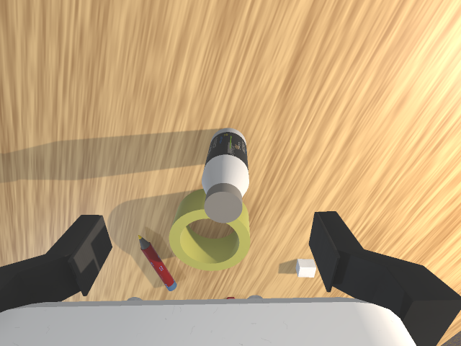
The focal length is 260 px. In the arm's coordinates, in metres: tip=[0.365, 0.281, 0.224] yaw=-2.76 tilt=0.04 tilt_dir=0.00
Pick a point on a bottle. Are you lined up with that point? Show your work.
Bottle: at (225, 176)
Spot straight below the gripper: (225, 120)
Gap right in the picture ≈ 0.005 m
Gap up in the picture ≈ -0.015 m
Picture right, in the arm's axes = (cos(yaw), sin(yaw)) = (cos(-2.76), sin(-2.76)) = (-0.928, -0.372)
Picture up, in the arm's axes = (-sin(yaw), cos(yaw)) = (0.372, -0.928)
Move = gap right * picture right + gap up * picture up = 0.005 * (-0.928, -0.372) + (-0.015) * (0.372, -0.928) = (-0.010, 0.012) m
Goal = tip + move = (0.365, 0.281) + (-0.010, 0.012) = (0.355, 0.293) m
Distance to move = sqrt((-0.010)^2 + 0.012^2) = 0.016 m
Lined up (within 0.02 m)? 0.016 < 0.02, so yes
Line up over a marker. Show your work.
Marker: at (157, 264)
Spot straight below the gripper: (225, 120)
Gap right in the picture ≈ -0.108 m
Gap up in the picture ≈ -0.222 m
Picture right, in the arm's axes = (cos(yaw), sin(yaw)) = (cos(-2.76), sin(-2.76)) = (-0.928, -0.372)
Picture up, in the arm's axes = (-sin(yaw), cos(yaw)) = (0.372, -0.928)
Move = gap right * picture right + gap up * picture up = -0.108 * (-0.928, -0.372) + (-0.222) * (0.372, -0.928) = (0.018, 0.246) m
Goal = tip + move = (0.365, 0.281) + (0.018, 0.246) = (0.383, 0.527) m
Distance to move = sqrt(0.018^2 + 0.246^2) = 0.247 m
Lined up before the move (within 0.02 m)? 0.247 >= 0.02, so no
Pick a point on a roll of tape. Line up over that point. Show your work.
Roll of tape: at (206, 247)
Spot straight below the gripper: (225, 120)
Gap right in the picture ≈ -0.030 m
Gap up in the picture ≈ -0.181 m
Picture right, in the arm's axes = (cos(yaw), sin(yaw)) = (cos(-2.76), sin(-2.76)) = (-0.928, -0.372)
Picture up, in the arm's axes = (-sin(yaw), cos(yaw)) = (0.372, -0.928)
Move = gap right * picture right + gap up * picture up = -0.030 * (-0.928, -0.372) + (-0.181) * (0.372, -0.928) = (-0.039, 0.179) m
Goal = tip + move = (0.365, 0.281) + (-0.039, 0.179) = (0.326, 0.460) m
Distance to move = sqrt((-0.039)^2 + 0.179^2) = 0.183 m
Lined up before the move (within 0.02 m)? 0.183 >= 0.02, so no
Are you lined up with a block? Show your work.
Block: at (305, 268)
Spot straight below the gripper: (225, 120)
Gap right in the picture ≈ 0.118 m
Gap up in the picture ≈ -0.223 m
Picture right, in the arm's axes = (cos(yaw), sin(yaw)) = (cos(-2.76), sin(-2.76)) = (-0.928, -0.372)
Picture up, in the arm's axes = (-sin(yaw), cos(yaw)) = (0.372, -0.928)
Move = gap right * picture right + gap up * picture up = 0.118 * (-0.928, -0.372) + (-0.223) * (0.372, -0.928) = (-0.192, 0.163) m
Goal = tip + move = (0.365, 0.281) + (-0.192, 0.163) = (0.173, 0.444) m
Distance to move = sqrt((-0.192)^2 + 0.163^2) = 0.252 m
Lined up (within 0.02 m)? 0.252 >= 0.02, so no
